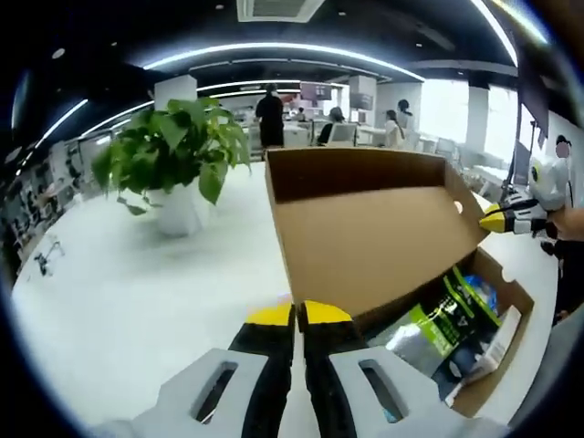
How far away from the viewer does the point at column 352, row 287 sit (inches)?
6.1 in
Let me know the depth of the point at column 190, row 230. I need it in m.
0.388 m
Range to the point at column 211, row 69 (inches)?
145.3 in
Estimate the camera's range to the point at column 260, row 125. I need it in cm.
246.4 cm
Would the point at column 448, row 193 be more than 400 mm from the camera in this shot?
no
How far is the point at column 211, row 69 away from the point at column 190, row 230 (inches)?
222.4 in
